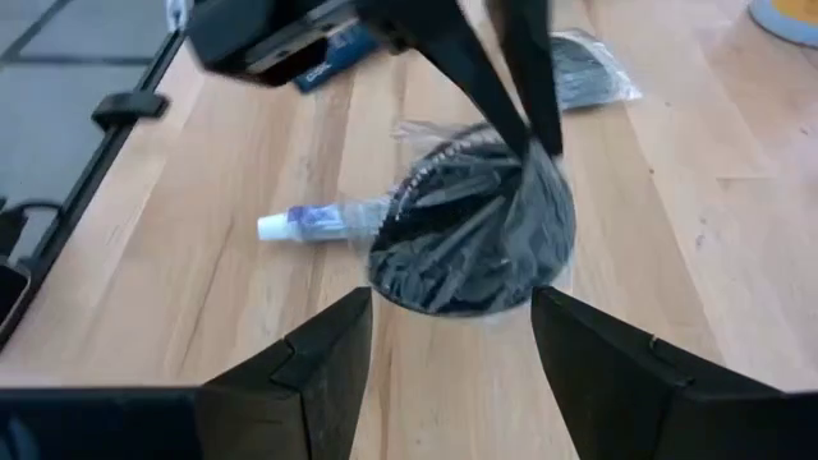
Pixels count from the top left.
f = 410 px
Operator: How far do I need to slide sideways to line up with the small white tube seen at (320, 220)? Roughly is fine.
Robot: 7 centimetres to the left
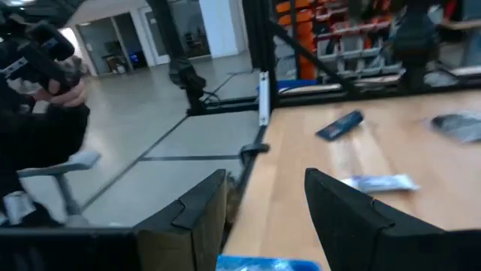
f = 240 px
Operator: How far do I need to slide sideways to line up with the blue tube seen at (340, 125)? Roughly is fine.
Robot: 19 centimetres to the right
